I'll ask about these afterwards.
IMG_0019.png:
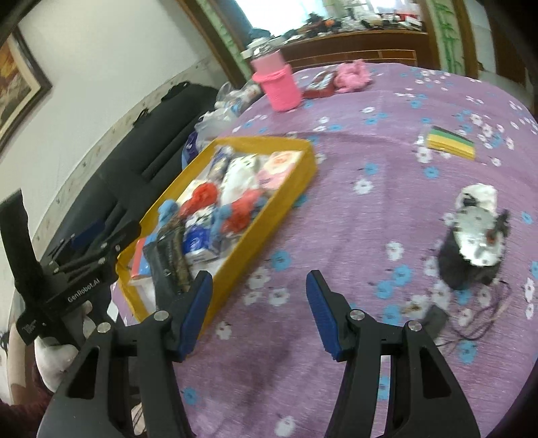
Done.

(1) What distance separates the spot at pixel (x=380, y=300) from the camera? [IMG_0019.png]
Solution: About 148 mm.
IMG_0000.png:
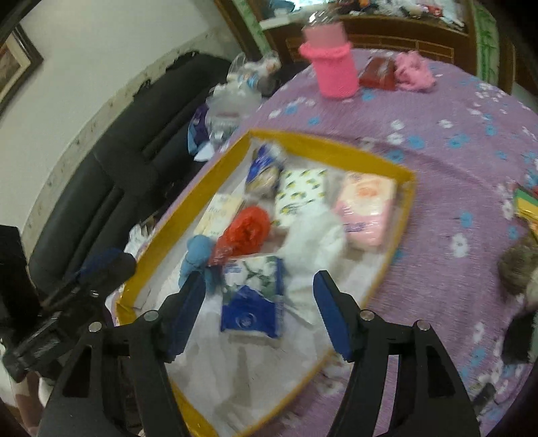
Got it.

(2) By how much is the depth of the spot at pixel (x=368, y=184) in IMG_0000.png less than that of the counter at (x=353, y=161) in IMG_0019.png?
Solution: 74 mm.
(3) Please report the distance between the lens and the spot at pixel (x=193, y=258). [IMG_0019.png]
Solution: About 251 mm.
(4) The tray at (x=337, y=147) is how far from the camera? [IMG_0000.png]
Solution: About 201 mm.
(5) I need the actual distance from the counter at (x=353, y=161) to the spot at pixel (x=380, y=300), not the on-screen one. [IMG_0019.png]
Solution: About 181 mm.
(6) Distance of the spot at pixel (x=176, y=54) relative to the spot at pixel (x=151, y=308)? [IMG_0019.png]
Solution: About 1727 mm.
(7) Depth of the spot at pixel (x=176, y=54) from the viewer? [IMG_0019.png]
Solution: About 1118 mm.
